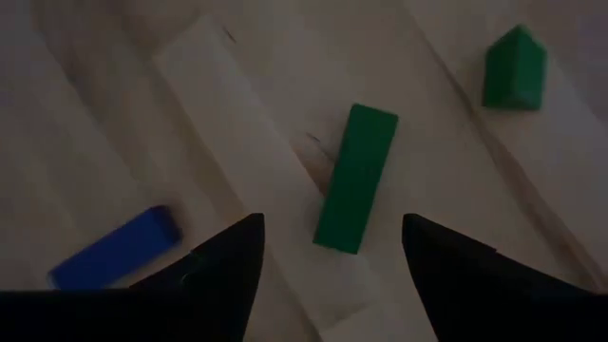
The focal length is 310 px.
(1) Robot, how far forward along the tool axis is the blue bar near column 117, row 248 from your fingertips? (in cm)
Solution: Approx. 5.3 cm.
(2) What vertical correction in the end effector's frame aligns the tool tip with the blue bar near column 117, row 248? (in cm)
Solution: 4.6 cm down.
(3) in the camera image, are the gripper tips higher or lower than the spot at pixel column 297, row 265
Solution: Higher.
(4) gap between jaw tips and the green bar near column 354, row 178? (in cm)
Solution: Approx. 5.2 cm.
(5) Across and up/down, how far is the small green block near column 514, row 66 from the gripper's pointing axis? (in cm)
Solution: 8.9 cm to the right, 5.2 cm up.
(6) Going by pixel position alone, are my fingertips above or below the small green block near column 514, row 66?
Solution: Below.
